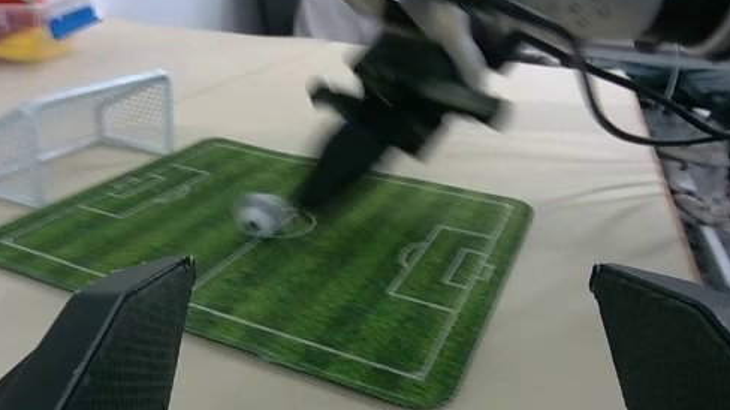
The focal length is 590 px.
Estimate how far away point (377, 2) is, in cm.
25.9
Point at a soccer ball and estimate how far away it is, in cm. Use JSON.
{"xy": [261, 213], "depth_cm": 29.5}
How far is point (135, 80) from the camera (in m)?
0.365
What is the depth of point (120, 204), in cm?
32.5
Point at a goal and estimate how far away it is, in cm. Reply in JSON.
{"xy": [9, 156], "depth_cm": 32.9}
